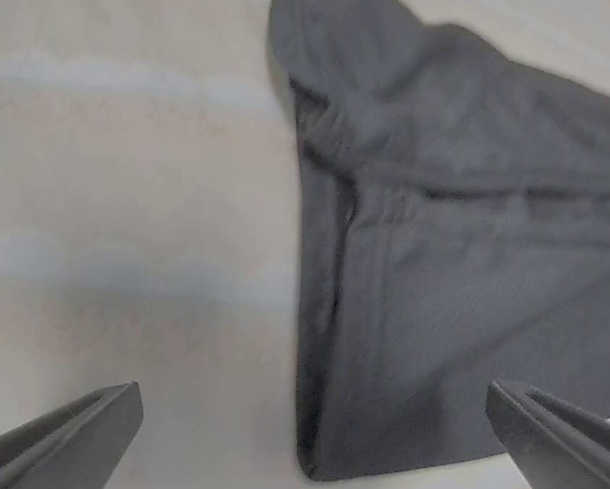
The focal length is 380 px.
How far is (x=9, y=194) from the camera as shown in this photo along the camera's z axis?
4.33 inches

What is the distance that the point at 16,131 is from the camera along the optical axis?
116 mm

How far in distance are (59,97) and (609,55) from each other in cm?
47.6

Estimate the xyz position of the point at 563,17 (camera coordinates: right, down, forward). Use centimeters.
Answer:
(25.9, -21.9, 28.9)

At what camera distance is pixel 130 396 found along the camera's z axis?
0.093m

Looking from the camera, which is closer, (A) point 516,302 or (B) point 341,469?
(B) point 341,469

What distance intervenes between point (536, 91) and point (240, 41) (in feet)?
0.589

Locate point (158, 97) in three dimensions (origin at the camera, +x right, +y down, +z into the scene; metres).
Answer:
(-0.058, -0.057, 0.137)

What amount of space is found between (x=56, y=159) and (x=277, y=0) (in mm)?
131

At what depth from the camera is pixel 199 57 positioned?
5.86 inches

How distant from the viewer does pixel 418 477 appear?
124 millimetres

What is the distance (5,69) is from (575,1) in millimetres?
522

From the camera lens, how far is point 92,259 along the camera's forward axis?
0.114 m

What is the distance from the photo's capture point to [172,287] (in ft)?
0.391

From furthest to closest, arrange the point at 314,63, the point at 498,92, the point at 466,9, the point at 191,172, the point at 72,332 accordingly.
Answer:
1. the point at 466,9
2. the point at 498,92
3. the point at 314,63
4. the point at 191,172
5. the point at 72,332

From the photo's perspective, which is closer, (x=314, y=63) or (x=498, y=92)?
(x=314, y=63)

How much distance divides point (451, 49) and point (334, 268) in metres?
0.143

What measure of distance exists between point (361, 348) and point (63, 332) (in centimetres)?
9.5

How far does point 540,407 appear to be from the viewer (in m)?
0.076

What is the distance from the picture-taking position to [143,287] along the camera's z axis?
0.116 m

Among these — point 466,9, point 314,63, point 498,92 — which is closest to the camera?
point 314,63

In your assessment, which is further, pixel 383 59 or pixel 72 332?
pixel 383 59

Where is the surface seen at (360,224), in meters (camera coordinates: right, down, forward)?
(0.020, -0.007, 0.139)
